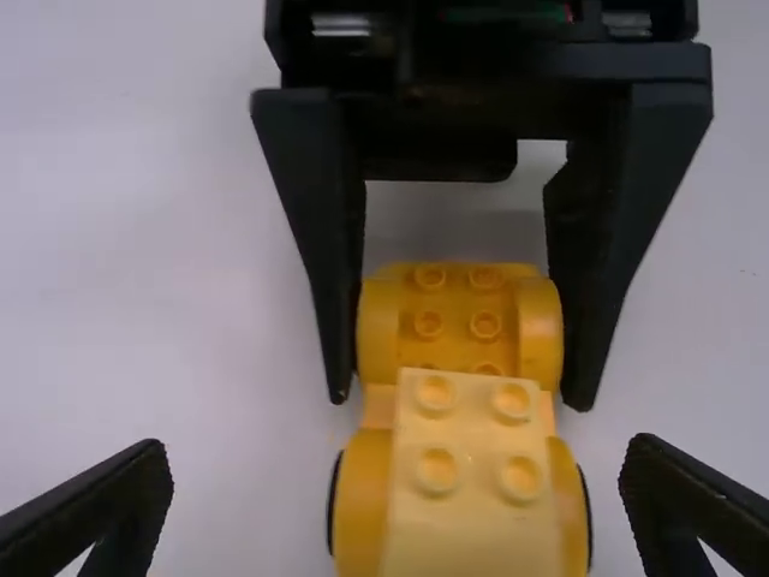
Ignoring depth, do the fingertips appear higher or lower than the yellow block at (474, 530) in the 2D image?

higher

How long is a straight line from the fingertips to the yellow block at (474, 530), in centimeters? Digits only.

2.0

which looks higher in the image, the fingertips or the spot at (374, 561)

the fingertips

